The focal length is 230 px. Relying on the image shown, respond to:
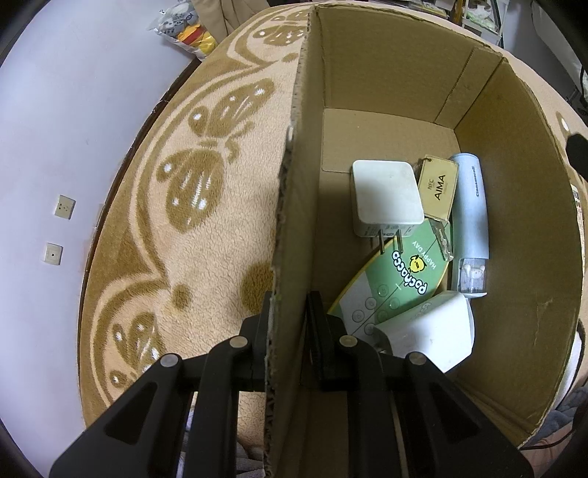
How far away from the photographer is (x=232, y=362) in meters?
0.07

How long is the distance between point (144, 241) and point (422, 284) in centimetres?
27.6

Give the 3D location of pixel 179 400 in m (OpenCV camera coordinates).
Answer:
(-0.036, 0.052, 0.053)

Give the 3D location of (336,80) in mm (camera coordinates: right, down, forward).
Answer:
(37, -129, 147)

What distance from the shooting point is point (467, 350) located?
0.11 metres

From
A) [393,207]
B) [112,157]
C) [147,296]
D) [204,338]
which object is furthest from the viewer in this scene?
[112,157]

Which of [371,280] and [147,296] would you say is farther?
[147,296]

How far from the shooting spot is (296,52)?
22.7cm

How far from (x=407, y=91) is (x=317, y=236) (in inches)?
5.74

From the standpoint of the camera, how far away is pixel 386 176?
141 millimetres

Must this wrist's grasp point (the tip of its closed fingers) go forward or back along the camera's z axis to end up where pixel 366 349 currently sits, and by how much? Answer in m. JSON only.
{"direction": "back", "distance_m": 0.060}

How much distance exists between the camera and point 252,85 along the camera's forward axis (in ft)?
0.76

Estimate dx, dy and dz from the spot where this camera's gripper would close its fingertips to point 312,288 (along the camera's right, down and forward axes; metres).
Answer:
(0.015, -0.001, 0.025)

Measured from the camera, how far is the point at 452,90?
12.0 centimetres

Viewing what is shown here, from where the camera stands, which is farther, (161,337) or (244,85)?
(244,85)

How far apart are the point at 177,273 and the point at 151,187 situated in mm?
119

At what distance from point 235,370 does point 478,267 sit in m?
0.17

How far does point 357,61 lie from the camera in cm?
12.3

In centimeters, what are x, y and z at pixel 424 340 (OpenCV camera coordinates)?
(8.0, 6.0, 10.9)

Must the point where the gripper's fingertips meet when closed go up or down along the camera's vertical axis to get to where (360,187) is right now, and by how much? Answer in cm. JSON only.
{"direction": "up", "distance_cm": 6.9}

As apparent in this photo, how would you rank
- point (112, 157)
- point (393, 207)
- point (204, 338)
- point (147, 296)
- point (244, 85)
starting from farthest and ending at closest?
point (112, 157), point (244, 85), point (147, 296), point (204, 338), point (393, 207)

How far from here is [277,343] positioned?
0.06 meters

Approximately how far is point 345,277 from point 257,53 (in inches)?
13.14

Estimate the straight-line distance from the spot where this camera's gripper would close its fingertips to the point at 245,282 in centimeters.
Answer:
6.0

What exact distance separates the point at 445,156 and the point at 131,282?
1.161ft

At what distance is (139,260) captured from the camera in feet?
0.71

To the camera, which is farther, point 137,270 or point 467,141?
point 137,270
